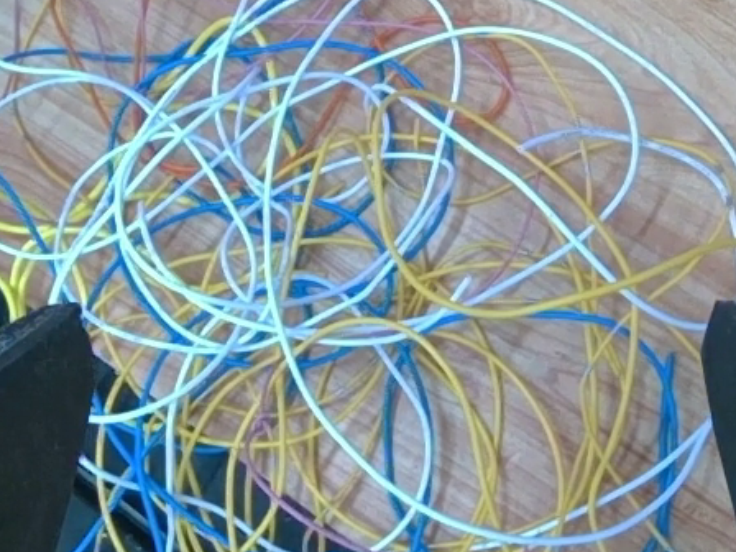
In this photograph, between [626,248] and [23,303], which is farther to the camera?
[23,303]

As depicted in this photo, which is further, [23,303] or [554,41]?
[23,303]

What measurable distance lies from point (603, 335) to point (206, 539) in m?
0.136

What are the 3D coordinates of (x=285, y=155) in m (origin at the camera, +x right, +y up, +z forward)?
(-0.027, 0.040, 0.349)

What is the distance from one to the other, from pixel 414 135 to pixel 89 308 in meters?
0.112

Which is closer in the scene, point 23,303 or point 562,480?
point 562,480

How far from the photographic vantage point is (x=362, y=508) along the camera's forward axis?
1.062 feet

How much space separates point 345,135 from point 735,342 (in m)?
0.220

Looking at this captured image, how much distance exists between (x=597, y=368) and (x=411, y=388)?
0.178ft

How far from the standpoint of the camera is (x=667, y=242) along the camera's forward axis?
310 mm

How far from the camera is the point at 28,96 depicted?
1.269 ft

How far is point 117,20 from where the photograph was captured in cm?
38.1

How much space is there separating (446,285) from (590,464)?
0.228 ft

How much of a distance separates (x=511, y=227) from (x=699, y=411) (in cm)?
7.7

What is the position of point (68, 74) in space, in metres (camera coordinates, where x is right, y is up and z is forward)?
(-0.103, 0.070, 0.365)

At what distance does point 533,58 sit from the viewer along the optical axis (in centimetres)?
33.2

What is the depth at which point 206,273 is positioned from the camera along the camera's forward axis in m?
0.337

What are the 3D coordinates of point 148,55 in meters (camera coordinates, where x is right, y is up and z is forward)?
(-0.077, 0.078, 0.370)

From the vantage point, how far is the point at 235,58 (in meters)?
0.363

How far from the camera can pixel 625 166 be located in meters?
0.317

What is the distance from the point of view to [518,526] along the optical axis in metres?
0.310
